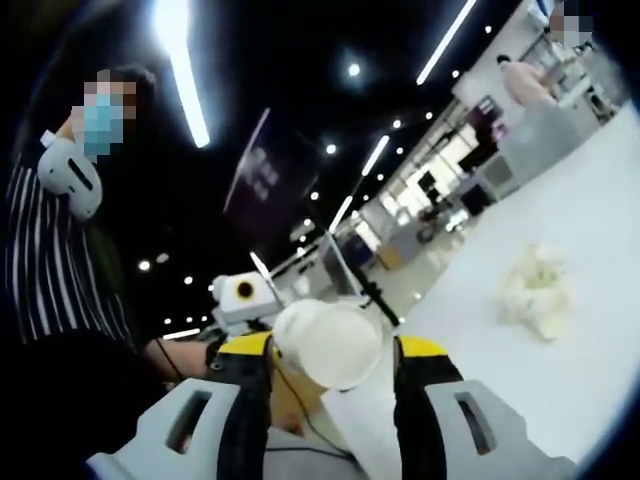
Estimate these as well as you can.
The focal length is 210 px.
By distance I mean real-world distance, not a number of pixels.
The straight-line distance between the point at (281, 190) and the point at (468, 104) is 5.07 m.
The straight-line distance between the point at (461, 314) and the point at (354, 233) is 5.11 m.
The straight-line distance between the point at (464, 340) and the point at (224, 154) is 2.84 m.
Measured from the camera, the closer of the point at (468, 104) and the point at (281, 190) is the point at (281, 190).
